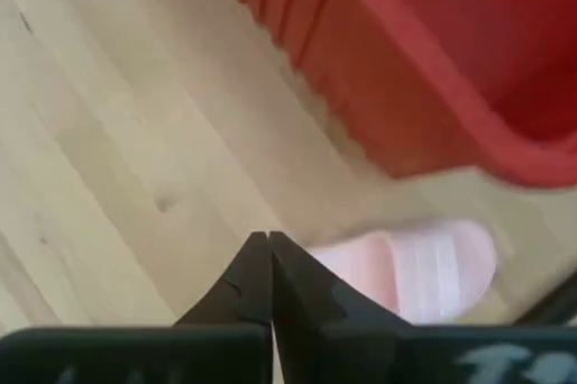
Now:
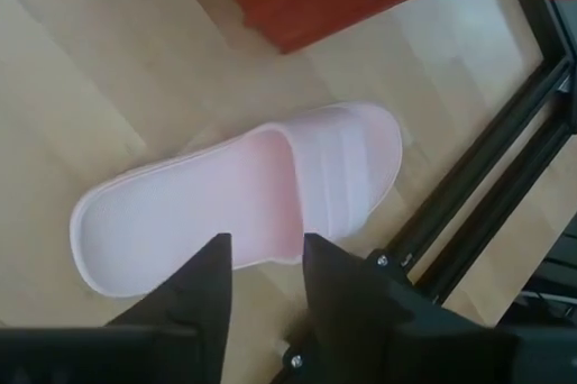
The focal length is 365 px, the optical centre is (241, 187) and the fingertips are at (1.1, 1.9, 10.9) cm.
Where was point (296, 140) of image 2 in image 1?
[396, 245]
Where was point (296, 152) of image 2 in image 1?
[396, 252]
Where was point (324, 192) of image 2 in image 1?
[418, 284]
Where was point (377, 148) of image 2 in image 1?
[470, 256]
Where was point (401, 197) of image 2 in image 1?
[501, 299]
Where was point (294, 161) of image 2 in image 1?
[395, 258]
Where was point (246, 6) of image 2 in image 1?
[368, 148]
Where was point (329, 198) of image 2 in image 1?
[422, 289]
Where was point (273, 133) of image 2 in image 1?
[380, 237]
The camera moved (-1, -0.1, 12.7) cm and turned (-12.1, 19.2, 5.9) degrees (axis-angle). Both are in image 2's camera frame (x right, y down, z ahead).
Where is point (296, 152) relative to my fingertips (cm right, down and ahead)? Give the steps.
Same point in image 1: (396, 252)
Lens distortion: small
Without the rotation = (396, 252) rotated by (12.1, -19.2, -5.9) degrees = (266, 163)
Shift in x = 266 − 296 = -30 px
Pixels from centre = 266 − 241 = 25 px
Depth = (focal length × move right − pixels from centre × move ahead) / shift = (365 × (-1) − 25 × 12.7) / (-30) = (-365 − 317.5) / (-30) = -682.5 / (-30) = 22.8 cm
Right of the camera = (x − centre x) × depth / focal length = (296 − 241) × 22.8 / 365 = 3.4 cm
Down from the camera = (y − centre y) × depth / focal length = (152 − 187) × 22.8 / 365 = -2.2 cm
Offset = (right, down, depth) − fingertips = (3.4, -2.2, 22.8) − (1.1, 1.9, 10.9) = (2.3, -4.1, 11.9) cm
If I closed now, would that point be between the fingertips? no
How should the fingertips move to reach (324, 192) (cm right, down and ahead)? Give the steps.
Same point in image 1: (418, 284)
Lens distortion: small
Without the rotation = (418, 284) rotated by (12.1, -19.2, -5.9) degrees = (285, 189)
Shift in x = 285 − 324 = -39 px
Pixels from centre = 285 − 241 = 44 px
Depth = (focal length × move right − pixels from centre × move ahead) / shift = (365 × (-1) − 44 × 12.7) / (-39) = (-365 − 558.8) / (-39) = -923.8 / (-39) = 23.7 cm
Right of the camera = (x − centre x) × depth / focal length = (324 − 241) × 23.7 / 365 = 5.4 cm
Down from the camera = (y − centre y) × depth / focal length = (192 − 187) × 23.7 / 365 = 0.3 cm
Offset = (right, down, depth) − fingertips = (5.4, 0.3, 23.7) − (1.1, 1.9, 10.9) = (4.3, -1.6, 12.8) cm
If I closed now, would that point be between the fingertips? no
